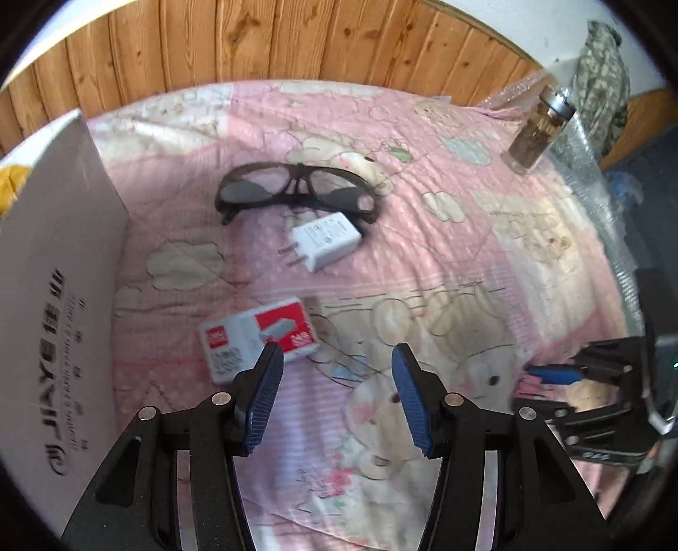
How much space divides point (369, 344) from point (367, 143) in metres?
0.240

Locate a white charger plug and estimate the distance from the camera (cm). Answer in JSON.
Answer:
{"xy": [323, 246], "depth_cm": 17.9}

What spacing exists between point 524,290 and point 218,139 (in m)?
0.375

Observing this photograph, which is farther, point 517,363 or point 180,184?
point 180,184

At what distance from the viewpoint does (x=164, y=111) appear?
0.871 ft

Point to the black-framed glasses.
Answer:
[296,190]

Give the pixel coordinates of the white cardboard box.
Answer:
[55, 263]

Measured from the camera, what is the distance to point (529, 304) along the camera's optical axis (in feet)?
0.717

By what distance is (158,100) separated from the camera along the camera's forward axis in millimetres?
273

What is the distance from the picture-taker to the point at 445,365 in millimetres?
174

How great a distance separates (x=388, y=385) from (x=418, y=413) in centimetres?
8.9

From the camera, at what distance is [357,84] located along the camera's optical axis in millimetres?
380

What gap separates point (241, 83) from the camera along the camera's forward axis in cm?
31.5

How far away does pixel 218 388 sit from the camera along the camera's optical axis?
14.1 centimetres

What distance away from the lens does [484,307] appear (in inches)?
8.05

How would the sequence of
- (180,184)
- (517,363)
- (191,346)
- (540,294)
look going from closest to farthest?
(191,346), (517,363), (180,184), (540,294)

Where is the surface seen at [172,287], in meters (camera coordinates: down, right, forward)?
(0.005, -0.118, 0.164)

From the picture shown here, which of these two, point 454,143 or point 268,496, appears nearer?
point 268,496

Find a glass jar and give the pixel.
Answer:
(538, 126)

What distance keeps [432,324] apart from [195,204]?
0.721 feet

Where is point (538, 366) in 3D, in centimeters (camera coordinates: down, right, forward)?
(7.6, 18.0, 17.1)
